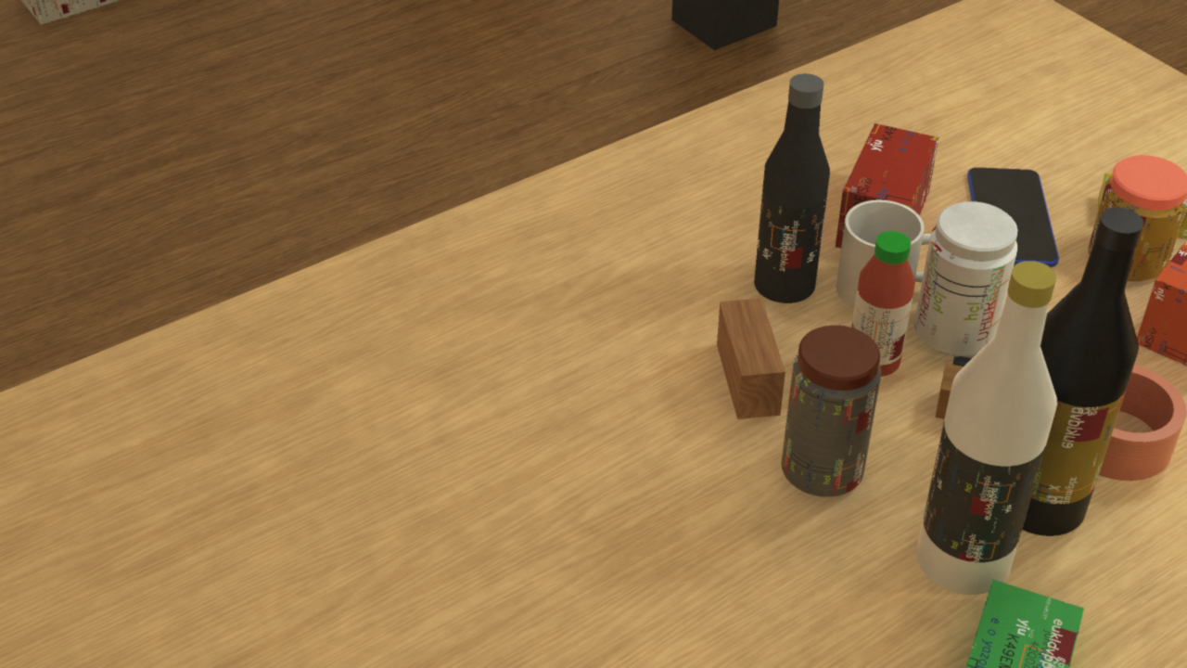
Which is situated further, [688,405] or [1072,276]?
[1072,276]

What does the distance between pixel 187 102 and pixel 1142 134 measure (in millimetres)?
1885

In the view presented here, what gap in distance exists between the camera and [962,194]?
5.366ft

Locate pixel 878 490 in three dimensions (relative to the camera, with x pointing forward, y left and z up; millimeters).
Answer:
(1328, -242, -133)

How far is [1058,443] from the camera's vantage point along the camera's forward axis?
122.0cm

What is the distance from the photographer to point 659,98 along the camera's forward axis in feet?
9.831

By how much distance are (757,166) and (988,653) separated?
0.663 meters

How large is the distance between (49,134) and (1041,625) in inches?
89.16

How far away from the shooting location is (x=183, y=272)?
2612 mm

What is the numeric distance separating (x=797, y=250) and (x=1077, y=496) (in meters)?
0.352

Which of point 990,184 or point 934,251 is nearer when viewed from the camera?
point 934,251

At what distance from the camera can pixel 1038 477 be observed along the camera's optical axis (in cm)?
125.2

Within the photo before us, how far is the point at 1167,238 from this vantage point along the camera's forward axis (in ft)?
4.902

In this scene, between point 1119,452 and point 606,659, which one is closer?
point 606,659

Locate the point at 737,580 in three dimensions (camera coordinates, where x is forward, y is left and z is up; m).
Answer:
(1.257, -0.116, -0.198)

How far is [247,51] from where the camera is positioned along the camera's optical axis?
122.76 inches

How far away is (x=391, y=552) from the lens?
1.277 m
